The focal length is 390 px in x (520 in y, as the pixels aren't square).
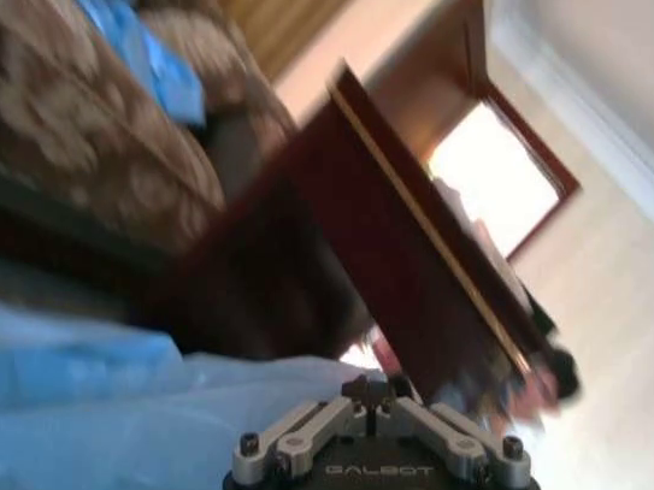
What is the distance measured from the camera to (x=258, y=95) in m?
1.416

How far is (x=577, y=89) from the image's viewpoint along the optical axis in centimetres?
288.2

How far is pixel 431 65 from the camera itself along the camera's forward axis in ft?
8.622

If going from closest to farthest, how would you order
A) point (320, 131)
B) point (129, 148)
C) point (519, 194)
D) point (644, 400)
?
point (320, 131) < point (129, 148) < point (644, 400) < point (519, 194)

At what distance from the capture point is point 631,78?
2.419 meters

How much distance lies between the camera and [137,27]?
1.074 metres

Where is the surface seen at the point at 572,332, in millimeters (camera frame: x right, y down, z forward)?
(1674, 449, 2559)

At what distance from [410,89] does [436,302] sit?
7.309 feet

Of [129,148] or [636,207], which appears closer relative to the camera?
[129,148]

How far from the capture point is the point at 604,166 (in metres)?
2.725

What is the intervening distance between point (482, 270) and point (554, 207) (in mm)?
2602

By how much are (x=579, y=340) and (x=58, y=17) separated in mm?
2941

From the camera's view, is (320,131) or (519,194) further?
(519,194)

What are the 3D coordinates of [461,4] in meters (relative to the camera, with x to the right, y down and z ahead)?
(0.880, -1.176, 2.538)

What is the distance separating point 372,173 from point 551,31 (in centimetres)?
290.3

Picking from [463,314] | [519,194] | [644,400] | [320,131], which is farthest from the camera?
[519,194]

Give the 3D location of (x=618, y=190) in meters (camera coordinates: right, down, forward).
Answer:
(2.052, -0.287, 2.646)

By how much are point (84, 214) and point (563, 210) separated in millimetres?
2893

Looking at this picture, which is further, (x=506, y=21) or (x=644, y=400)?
(x=506, y=21)

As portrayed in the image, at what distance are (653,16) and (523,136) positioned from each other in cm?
93.7

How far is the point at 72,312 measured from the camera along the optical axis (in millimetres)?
1097

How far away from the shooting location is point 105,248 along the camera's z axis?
104.9 cm

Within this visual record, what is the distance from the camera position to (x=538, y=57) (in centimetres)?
305.6
